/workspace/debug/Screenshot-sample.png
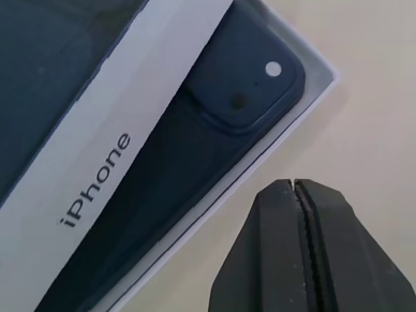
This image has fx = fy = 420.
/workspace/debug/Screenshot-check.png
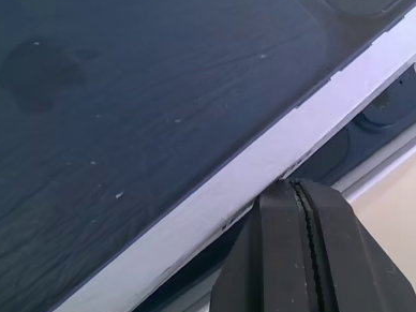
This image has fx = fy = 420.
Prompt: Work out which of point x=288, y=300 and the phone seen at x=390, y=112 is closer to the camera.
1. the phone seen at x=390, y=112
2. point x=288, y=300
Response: 2.

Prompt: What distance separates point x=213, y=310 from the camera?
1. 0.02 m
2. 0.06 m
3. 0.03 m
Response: 2.

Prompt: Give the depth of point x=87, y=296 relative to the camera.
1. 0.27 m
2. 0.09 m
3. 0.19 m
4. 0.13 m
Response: 2.

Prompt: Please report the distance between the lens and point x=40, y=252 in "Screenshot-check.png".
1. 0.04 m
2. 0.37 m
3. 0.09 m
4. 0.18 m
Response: 3.

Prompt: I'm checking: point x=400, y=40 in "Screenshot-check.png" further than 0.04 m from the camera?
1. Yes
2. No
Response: 1.

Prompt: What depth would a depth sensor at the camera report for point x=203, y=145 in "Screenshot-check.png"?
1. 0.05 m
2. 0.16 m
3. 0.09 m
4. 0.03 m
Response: 3.

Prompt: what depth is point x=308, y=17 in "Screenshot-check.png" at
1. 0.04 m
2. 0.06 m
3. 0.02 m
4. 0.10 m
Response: 4.

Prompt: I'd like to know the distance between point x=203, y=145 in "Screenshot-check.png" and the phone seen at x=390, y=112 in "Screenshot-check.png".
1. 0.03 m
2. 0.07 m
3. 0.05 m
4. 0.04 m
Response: 2.

